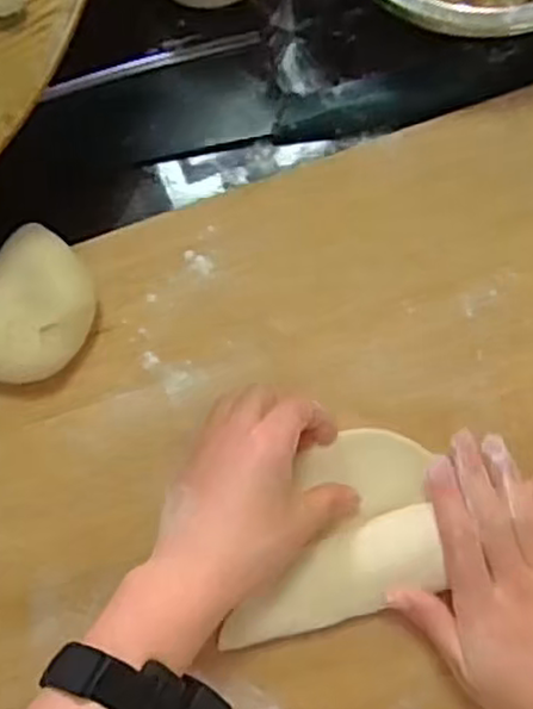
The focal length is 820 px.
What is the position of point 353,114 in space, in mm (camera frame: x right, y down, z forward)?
(50, -141, 511)

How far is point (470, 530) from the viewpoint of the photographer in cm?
44.6

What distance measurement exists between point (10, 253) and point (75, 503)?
0.15m

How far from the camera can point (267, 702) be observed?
1.583 ft

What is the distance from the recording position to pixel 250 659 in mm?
485

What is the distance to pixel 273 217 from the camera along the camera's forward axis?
50.5 centimetres

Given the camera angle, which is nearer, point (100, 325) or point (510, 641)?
point (510, 641)

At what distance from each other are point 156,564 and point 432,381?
20.9 cm

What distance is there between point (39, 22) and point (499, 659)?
0.40 m

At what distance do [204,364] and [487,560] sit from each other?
0.640 ft

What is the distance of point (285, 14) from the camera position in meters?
0.60

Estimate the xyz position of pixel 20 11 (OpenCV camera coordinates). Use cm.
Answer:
(-11.9, -16.3, 40.2)

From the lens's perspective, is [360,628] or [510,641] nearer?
[510,641]

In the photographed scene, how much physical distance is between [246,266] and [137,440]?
0.406 ft

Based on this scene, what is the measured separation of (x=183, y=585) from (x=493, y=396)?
22.9 cm

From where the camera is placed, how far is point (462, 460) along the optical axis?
1.508 feet

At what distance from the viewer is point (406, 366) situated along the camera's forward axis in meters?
0.50

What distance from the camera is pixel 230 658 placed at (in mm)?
486

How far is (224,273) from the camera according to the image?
0.50 meters

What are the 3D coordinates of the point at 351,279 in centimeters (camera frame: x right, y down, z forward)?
(4.9, -4.3, 50.4)
